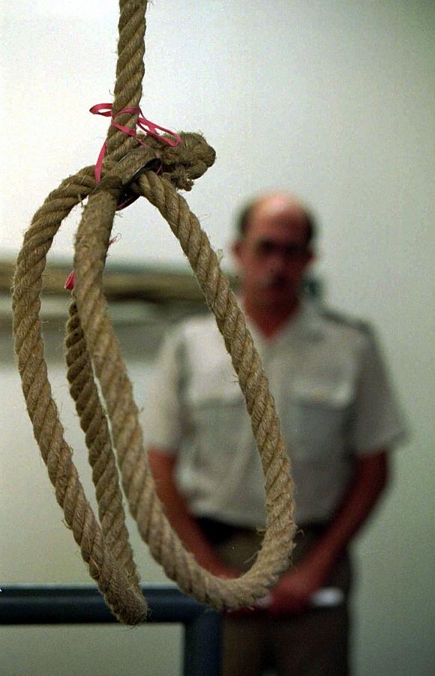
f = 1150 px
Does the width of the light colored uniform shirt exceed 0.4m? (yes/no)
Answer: Yes.
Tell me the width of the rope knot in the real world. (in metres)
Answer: 0.06
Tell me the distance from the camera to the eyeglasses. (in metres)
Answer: 2.34
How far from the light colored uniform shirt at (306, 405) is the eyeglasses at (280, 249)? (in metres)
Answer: 0.34
